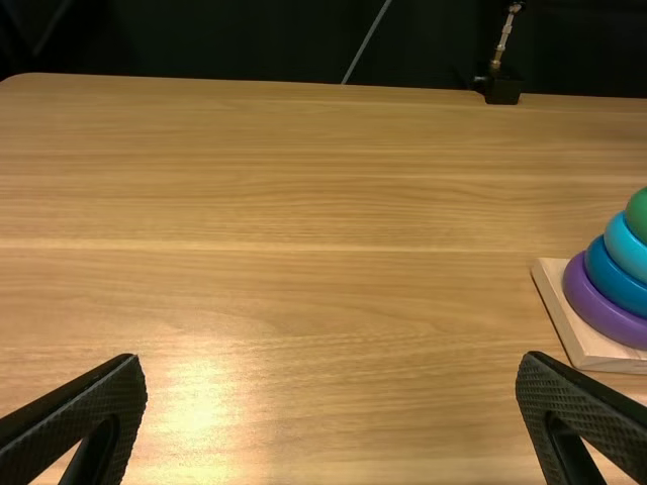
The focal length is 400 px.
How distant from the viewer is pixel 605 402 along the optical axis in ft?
0.21

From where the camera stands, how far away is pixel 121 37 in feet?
1.87

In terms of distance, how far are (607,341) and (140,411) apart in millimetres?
262

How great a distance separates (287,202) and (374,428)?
8.23 inches

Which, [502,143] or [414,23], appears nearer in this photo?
[502,143]

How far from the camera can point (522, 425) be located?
0.22 metres

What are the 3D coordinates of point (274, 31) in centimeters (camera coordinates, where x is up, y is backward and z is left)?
(30.7, -57.6, 7.7)

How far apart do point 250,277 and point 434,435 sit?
0.16 m

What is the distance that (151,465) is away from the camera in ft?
0.63

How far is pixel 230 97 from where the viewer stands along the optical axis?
52.3 cm

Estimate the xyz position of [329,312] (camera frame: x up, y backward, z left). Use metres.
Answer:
(-0.049, -0.267, -0.001)

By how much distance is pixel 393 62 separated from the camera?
61.2cm

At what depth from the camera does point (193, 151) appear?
417 mm

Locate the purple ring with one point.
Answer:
(602, 302)

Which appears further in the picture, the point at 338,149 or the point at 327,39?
the point at 327,39

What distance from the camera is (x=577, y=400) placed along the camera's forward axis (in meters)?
0.07

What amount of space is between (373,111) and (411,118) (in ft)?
0.17

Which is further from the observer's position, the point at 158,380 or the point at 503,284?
the point at 503,284
